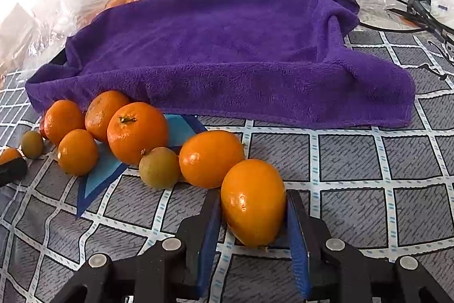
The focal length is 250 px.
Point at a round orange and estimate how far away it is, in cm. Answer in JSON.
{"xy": [210, 158], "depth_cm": 12.1}
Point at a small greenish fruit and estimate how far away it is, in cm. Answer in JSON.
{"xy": [158, 167], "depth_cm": 13.0}
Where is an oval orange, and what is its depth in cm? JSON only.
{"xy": [253, 201], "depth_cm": 10.1}
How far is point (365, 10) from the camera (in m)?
0.281
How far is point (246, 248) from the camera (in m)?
0.110
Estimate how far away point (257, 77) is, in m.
0.148
